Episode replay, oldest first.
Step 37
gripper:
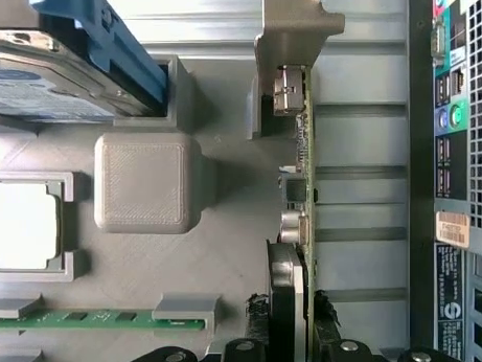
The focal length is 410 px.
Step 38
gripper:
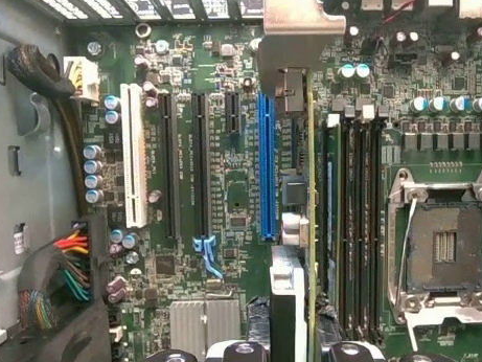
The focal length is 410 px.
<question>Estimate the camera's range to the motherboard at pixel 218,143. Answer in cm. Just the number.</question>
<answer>26.2</answer>
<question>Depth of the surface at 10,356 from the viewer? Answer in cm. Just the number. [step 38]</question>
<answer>17.5</answer>
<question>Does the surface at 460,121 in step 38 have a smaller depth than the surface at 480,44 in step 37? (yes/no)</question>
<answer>No.</answer>
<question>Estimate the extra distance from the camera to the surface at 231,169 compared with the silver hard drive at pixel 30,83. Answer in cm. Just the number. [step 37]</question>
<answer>9.9</answer>
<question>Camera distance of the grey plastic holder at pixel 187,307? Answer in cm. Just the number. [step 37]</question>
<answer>24.0</answer>
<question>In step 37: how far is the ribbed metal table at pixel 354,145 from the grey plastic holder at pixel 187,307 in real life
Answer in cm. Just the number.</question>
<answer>14.2</answer>
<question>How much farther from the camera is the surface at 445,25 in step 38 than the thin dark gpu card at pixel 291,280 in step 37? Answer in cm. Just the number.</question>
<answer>11.3</answer>
